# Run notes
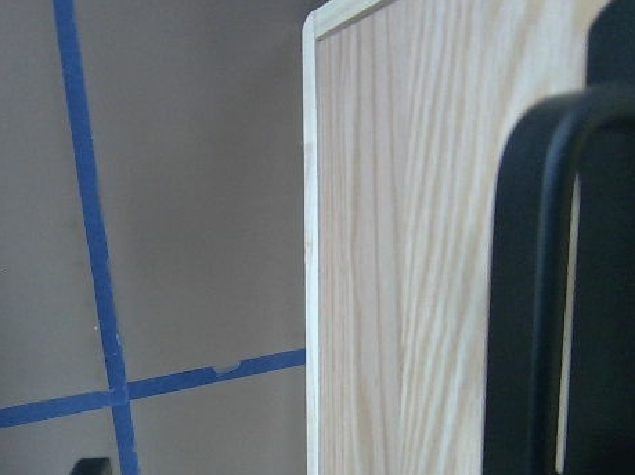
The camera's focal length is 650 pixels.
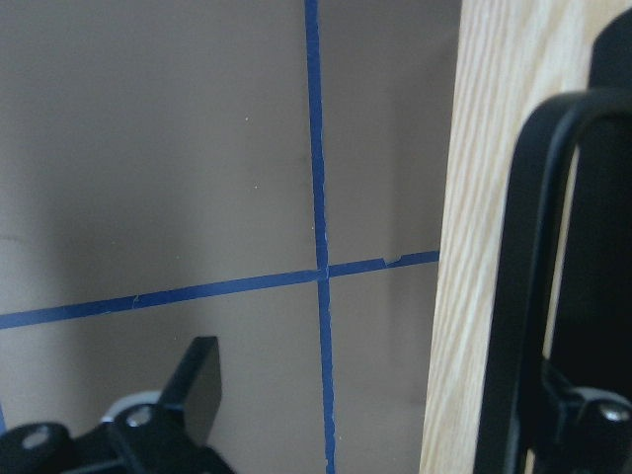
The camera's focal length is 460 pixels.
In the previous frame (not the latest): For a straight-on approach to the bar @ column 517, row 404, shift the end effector 3.9cm right and 2.8cm up.
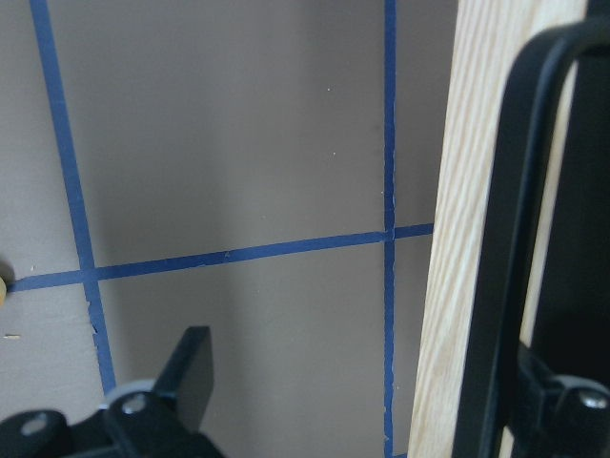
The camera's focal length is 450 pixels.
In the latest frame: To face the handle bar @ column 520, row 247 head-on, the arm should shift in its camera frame up.
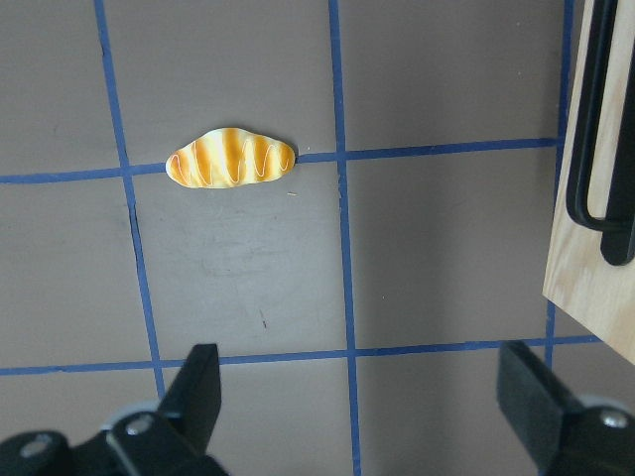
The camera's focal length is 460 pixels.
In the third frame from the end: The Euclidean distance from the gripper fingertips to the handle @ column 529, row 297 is 6.3cm.
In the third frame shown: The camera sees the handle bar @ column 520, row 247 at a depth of 10.8cm.
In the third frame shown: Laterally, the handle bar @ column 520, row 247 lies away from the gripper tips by 4.0cm right.
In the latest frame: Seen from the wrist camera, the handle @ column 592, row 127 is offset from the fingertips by 14.6cm right.
